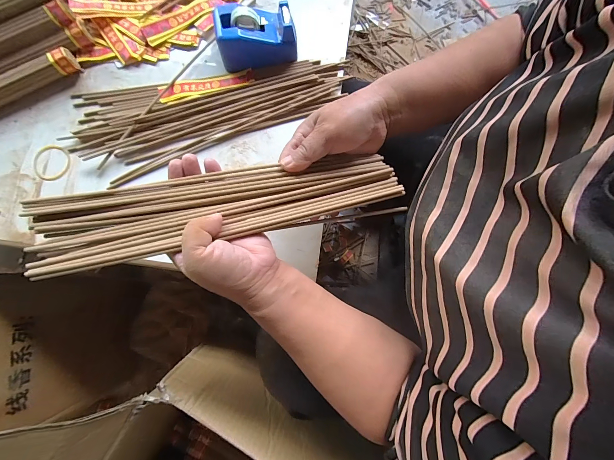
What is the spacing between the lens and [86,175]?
0.350m

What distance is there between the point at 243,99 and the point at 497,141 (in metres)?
0.297

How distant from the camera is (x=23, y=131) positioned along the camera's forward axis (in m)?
0.359

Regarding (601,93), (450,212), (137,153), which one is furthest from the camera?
(137,153)

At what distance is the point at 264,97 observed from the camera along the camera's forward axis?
36.7cm

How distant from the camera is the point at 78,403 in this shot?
53.3cm

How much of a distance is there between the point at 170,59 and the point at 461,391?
1.584ft

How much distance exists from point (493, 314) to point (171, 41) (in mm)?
476

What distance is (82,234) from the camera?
0.761ft

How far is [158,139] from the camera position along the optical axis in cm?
35.9

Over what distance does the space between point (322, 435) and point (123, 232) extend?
361mm

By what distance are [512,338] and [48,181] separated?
0.493m

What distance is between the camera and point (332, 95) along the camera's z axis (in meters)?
0.372

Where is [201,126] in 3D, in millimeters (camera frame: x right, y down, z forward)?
(-137, -135, 364)

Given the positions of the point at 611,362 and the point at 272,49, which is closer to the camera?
the point at 611,362

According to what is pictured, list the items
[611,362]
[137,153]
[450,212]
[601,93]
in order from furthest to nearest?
[137,153] > [450,212] > [601,93] > [611,362]

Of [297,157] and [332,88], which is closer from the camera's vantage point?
[297,157]

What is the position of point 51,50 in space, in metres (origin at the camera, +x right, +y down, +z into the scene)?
(-0.326, -0.229, 0.357)

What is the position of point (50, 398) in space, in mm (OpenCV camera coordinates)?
(-457, 300, 496)

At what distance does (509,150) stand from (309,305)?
19.2 cm

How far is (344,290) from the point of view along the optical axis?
389 mm

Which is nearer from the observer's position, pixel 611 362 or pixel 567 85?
pixel 611 362

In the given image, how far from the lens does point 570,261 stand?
14.7cm
